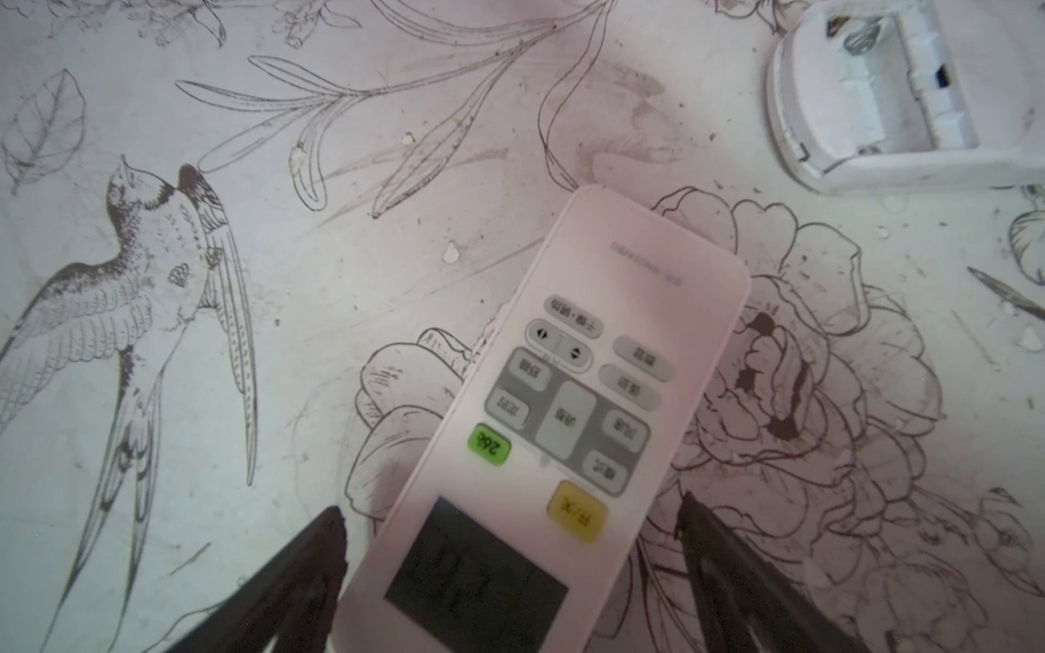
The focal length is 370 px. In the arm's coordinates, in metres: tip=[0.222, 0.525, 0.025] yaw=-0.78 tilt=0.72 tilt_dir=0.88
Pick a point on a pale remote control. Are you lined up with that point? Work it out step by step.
Pale remote control: pixel (543, 423)
Going straight down, the gripper lands at: (509, 528)
Gap right in the image ≈ 0.010 m
Gap up in the image ≈ 0.024 m
Image right, in the arm's axes = (cos(yaw), sin(yaw)) = (cos(-0.78), sin(-0.78)) = (0.711, -0.703)
Image up, in the arm's axes = (-sin(yaw), cos(yaw)) = (0.703, 0.711)
Move = gap right · image right + gap up · image up = 0.010 · (0.711, -0.703) + 0.024 · (0.703, 0.711) = (0.024, 0.010) m
Target = tip + move = (0.222, 0.525) + (0.024, 0.010) = (0.246, 0.535) m
Length of the move = √(0.024² + 0.010²) = 0.026 m
Lined up (within 0.02 m)? 0.026 ≥ 0.02, so no
